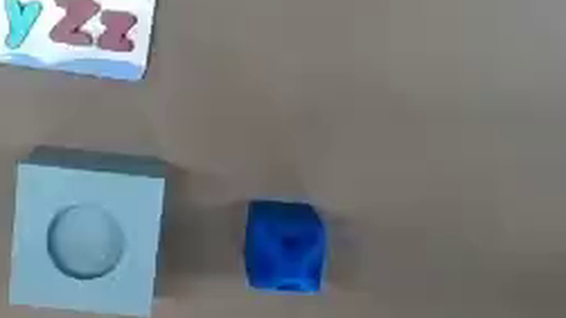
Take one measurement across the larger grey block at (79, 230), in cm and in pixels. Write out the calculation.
Physical size ≈ 8.9 cm
Edges: (14, 225), (158, 237)
Size in pixels = √((158 - 14)² + (237 - 225)²) = 144 px
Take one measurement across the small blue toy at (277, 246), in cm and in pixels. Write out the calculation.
Physical size ≈ 5.1 cm
Edges: (244, 246), (325, 246)
Size in pixels = 325 - 244 = 81 px
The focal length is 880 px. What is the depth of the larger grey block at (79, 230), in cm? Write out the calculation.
Distance = focal length · physical size / size in pixels = 880 · 8.9 / 144 = 54.4 cm
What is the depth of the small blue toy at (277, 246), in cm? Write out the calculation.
Distance = focal length · physical size / size in pixels = 880 · 5.1 / 81 = 55.4 cm
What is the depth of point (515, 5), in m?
0.59
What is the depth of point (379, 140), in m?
0.61
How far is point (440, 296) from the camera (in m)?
0.63
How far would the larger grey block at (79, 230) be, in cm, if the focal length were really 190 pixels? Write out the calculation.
Distance = focal length · physical size / size in pixels = 190 · 8.9 / 144 = 11.7 cm
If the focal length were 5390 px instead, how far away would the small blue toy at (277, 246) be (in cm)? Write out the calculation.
Distance = focal length · physical size / size in pixels = 5390 · 5.1 / 81 = 339.4 cm
